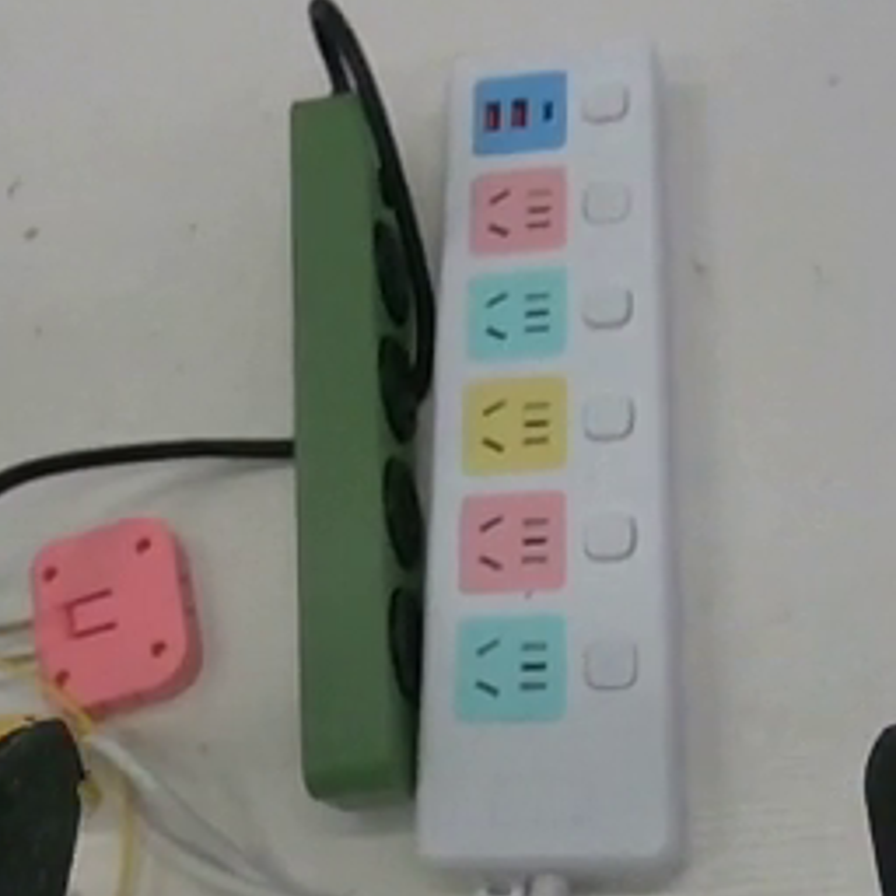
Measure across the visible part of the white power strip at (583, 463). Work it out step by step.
Actual size: about 7.6 cm
Edge pixels: (435, 463), (666, 463)
Size in pixels = 666 - 435 = 231 px
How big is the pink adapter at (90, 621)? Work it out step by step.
Actual size: about 6.0 cm
Edge pixels: (32, 632), (194, 604)
Size in pixels = sqrt((194 - 32)^2 + (632 - 604)^2) = 164 px
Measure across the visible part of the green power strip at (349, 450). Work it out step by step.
Actual size: about 3.9 cm
Edge pixels: (294, 452), (410, 449)
Size in pixels = sqrt((410 - 294)^2 + (452 - 449)^2) = 116 px
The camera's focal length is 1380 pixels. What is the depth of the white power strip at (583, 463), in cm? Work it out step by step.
Distance = focal length * actual size / size in pixels = 1380 * 7.6 / 231 = 45.4 cm
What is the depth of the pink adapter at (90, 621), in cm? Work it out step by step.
Distance = focal length * actual size / size in pixels = 1380 * 6.0 / 164 = 50.5 cm
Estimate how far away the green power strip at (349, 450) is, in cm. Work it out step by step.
Distance = focal length * actual size / size in pixels = 1380 * 3.9 / 116 = 46.4 cm
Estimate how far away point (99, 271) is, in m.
0.548
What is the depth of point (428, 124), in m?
0.541
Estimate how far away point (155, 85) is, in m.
0.576
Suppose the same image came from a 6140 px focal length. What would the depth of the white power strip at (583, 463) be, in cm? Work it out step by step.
Distance = focal length * actual size / size in pixels = 6140 * 7.6 / 231 = 202.0 cm
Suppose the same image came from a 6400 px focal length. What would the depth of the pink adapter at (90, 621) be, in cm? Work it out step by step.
Distance = focal length * actual size / size in pixels = 6400 * 6.0 / 164 = 234.1 cm
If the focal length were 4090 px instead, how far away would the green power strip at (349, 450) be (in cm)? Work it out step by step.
Distance = focal length * actual size / size in pixels = 4090 * 3.9 / 116 = 137.5 cm
